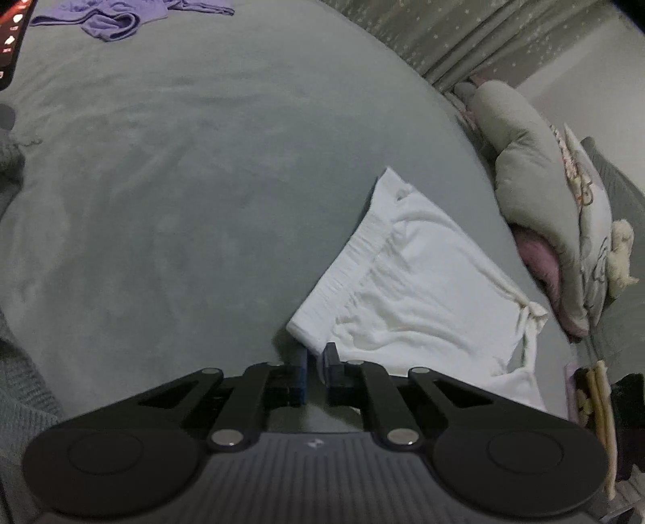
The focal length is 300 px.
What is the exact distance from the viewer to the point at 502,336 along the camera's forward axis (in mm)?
344

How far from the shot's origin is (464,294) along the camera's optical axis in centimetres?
31.6

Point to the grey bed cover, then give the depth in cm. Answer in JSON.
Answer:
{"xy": [181, 181], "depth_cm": 17.0}

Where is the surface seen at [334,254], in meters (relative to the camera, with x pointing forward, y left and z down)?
(0.221, -0.014, -0.017)

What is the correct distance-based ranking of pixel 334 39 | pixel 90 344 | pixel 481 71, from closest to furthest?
pixel 90 344
pixel 334 39
pixel 481 71

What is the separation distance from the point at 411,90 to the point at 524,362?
0.782 metres

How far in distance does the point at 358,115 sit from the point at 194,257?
13.08 inches

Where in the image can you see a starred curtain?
[463,36]

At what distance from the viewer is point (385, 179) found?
0.301 meters

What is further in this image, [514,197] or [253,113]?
[514,197]

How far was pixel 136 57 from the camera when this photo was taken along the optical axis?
0.189m

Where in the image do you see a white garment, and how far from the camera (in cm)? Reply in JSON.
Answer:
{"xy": [423, 290], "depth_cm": 26.3}

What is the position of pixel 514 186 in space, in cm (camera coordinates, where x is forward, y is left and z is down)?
(66.4, -54.6, -25.2)

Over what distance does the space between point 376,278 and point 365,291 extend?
22 millimetres

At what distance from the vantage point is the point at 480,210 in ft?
1.764

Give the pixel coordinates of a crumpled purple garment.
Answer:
(117, 20)

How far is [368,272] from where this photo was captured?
0.737 ft

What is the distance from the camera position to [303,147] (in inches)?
10.20

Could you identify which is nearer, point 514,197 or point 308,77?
point 308,77

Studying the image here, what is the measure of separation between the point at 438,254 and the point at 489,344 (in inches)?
4.98

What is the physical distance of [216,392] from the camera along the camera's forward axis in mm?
86
